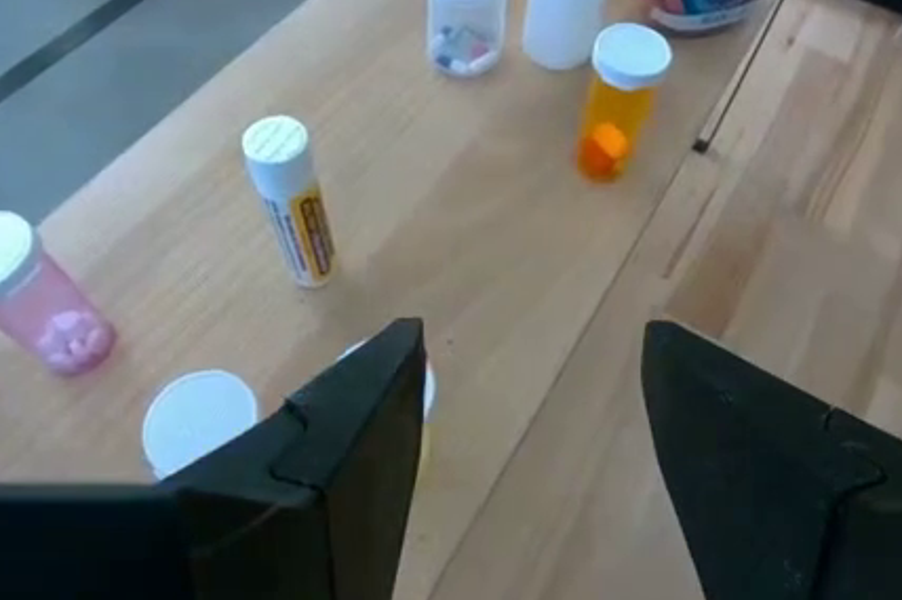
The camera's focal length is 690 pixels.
- Horizontal centring check: should the white-capped bottle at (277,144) move left or right, with the camera held still?
- right
- Does the white-capped bottle exceed the width that fits between gripper fingers opened to 6 mm? Reply YES or NO.
- YES
